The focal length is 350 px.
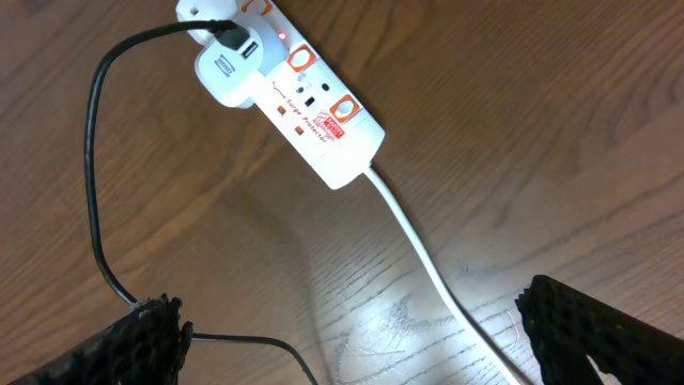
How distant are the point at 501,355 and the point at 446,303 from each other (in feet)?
0.24

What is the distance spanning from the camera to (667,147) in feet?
0.92

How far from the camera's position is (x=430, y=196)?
0.31 metres

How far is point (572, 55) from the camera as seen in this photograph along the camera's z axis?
280 millimetres

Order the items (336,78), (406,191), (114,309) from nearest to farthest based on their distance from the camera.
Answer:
(336,78) < (406,191) < (114,309)

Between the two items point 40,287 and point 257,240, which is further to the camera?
point 40,287

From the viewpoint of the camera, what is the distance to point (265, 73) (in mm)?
259

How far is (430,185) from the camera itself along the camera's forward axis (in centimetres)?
30.9

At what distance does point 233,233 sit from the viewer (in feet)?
1.11

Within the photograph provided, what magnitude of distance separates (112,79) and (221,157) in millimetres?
130

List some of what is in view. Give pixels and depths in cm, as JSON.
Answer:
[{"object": "charger", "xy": [224, 75], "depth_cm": 25.6}]

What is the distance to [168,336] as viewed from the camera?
9.3 cm

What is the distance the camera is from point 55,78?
13.23 inches

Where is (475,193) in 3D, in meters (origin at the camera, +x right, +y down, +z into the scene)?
(0.120, 0.002, 0.305)

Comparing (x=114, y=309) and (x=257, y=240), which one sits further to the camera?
(x=114, y=309)

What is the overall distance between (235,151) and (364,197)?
0.13 m

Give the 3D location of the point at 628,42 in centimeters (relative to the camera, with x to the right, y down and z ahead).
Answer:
(23.2, -11.9, 27.4)

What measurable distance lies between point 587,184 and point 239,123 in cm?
31.0
